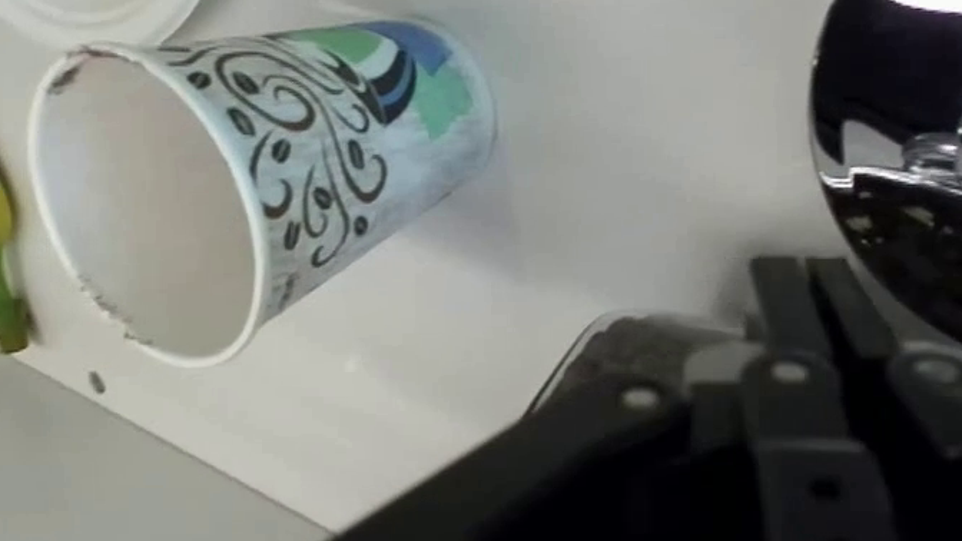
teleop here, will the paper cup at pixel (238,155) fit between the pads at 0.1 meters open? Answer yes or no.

yes

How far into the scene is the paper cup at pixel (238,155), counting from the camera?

The paper cup at pixel (238,155) sits about 0.246 meters away.

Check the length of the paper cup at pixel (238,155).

around 0.116 meters

